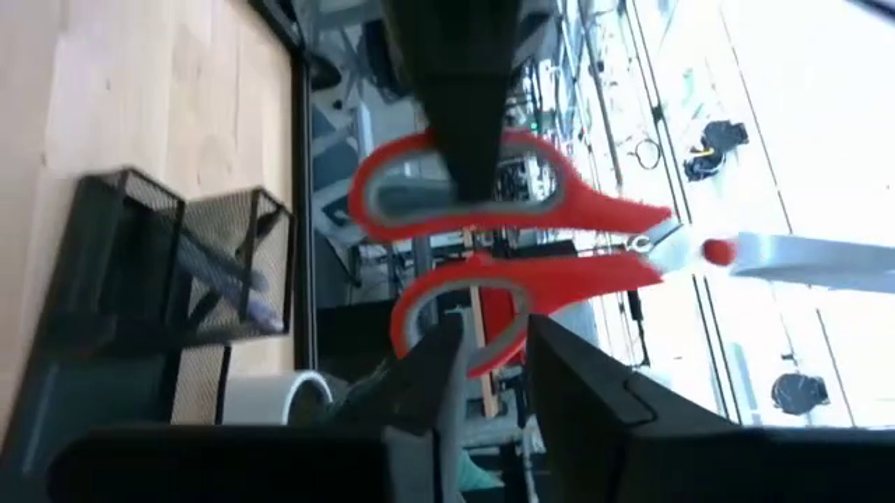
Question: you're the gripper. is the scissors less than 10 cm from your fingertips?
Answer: Yes

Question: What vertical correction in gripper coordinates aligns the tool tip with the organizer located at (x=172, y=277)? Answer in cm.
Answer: The gripper's vertical error to the organizer located at (x=172, y=277), expressed in its own frame, is 7.2 cm down.

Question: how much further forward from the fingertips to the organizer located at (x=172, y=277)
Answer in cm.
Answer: Something like 19.6 cm.

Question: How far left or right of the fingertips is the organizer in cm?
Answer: 20.8 cm to the left to line up with the organizer.

